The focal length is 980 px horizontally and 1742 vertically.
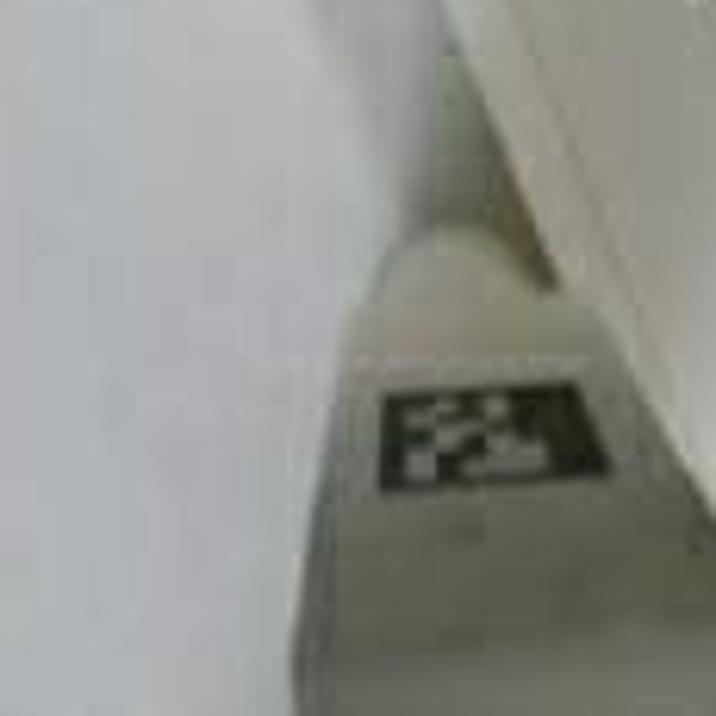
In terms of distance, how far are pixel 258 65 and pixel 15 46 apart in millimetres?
35

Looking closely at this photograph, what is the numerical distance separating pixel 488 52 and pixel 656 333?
0.030 m

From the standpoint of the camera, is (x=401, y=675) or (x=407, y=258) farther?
(x=407, y=258)

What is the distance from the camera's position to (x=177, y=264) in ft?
0.500

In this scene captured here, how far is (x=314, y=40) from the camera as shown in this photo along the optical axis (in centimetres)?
14.8

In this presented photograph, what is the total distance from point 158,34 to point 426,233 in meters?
0.042

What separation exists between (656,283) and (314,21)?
55 millimetres

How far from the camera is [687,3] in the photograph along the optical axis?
0.393 ft

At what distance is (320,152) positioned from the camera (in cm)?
15.0

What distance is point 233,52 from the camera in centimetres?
14.8

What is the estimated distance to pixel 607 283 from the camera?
12.5 cm

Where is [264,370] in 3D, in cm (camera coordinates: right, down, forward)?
(-1.4, 0.1, 15.4)

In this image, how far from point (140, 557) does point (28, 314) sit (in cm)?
2.7

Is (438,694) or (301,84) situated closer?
(438,694)

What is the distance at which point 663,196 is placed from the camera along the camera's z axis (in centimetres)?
12.3

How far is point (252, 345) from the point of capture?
15.4cm

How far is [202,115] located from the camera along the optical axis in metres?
0.150

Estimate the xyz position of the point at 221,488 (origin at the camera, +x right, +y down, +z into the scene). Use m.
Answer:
(-0.021, 0.012, 0.157)

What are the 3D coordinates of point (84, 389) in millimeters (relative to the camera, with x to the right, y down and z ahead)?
(-42, 3, 155)

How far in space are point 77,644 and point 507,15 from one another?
89 mm

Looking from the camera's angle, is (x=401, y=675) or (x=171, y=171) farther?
(x=171, y=171)
